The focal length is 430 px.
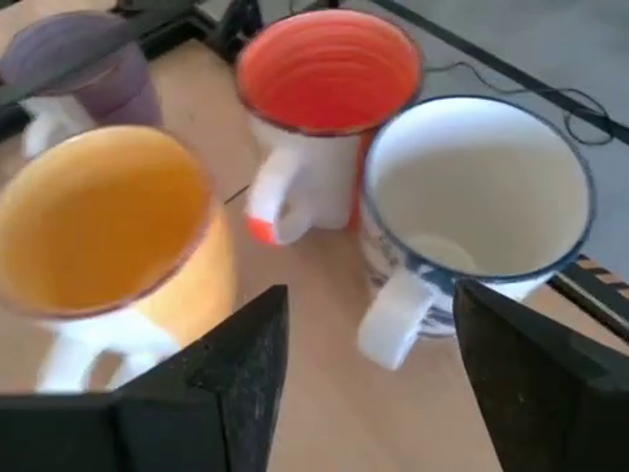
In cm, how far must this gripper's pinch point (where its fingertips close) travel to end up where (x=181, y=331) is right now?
10.2

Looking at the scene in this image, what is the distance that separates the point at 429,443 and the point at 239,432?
0.569ft

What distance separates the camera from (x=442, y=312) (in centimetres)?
16.5

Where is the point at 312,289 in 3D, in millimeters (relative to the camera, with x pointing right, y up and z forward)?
(-1, -31, 251)

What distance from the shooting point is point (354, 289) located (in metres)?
0.251

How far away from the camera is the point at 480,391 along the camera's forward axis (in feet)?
0.287

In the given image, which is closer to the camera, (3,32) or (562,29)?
(3,32)

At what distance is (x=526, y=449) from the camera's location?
7.3 cm

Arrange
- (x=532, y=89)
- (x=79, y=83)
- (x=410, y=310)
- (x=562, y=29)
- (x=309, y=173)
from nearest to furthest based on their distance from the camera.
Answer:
(x=410, y=310) < (x=309, y=173) < (x=79, y=83) < (x=532, y=89) < (x=562, y=29)

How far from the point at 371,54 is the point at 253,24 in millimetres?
249

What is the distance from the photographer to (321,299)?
0.811 feet

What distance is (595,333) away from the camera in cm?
22.9

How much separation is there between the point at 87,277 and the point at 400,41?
176 mm

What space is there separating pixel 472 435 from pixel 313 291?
111 mm

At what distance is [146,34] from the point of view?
42.7 centimetres

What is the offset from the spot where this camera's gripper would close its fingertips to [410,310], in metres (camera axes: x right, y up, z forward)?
(0.020, -0.007, 0.041)

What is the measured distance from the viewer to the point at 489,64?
1578 millimetres

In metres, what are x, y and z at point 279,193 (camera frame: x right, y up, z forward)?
(-0.015, 0.018, 0.183)

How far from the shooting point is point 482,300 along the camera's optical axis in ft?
0.298

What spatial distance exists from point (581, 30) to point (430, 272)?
2.003 m

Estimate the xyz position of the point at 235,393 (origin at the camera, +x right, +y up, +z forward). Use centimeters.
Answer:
(-1.2, -2.3, 6.3)

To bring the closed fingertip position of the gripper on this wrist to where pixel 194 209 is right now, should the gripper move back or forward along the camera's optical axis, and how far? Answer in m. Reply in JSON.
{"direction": "forward", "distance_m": 0.065}

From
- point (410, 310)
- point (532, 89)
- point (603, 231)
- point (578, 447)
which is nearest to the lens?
point (578, 447)

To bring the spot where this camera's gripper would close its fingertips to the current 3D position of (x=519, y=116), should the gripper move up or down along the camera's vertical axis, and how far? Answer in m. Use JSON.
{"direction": "up", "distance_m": 0.067}

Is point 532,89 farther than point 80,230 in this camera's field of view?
Yes

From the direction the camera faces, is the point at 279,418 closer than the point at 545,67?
Yes

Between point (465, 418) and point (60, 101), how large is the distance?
29.3 centimetres
